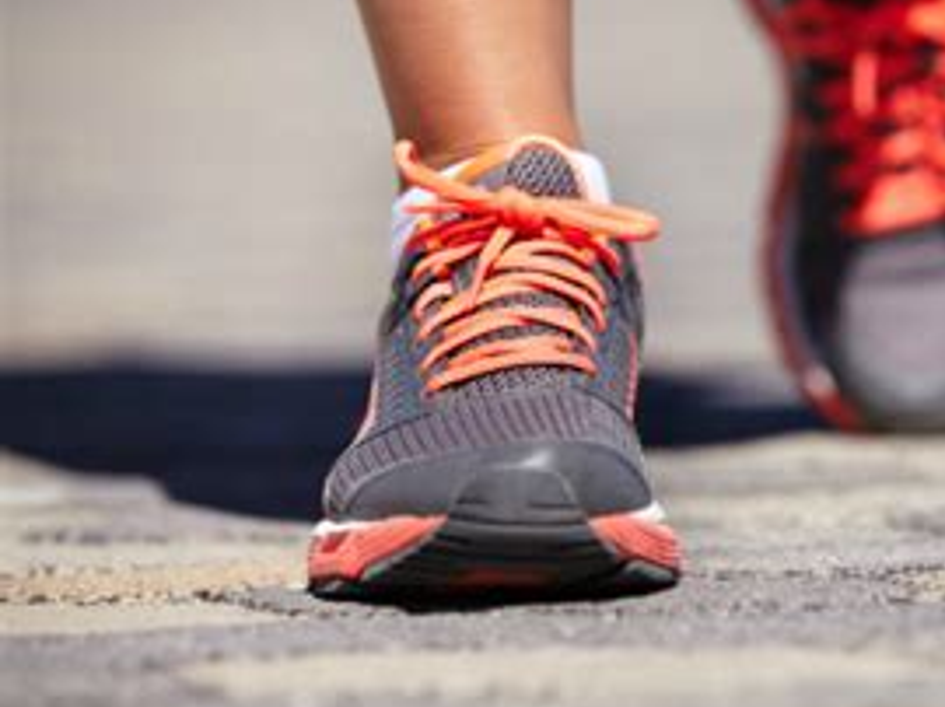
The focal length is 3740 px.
camera proximity the gray running shoe at (x=883, y=162) vs the black outsole at (x=505, y=565) ... black outsole
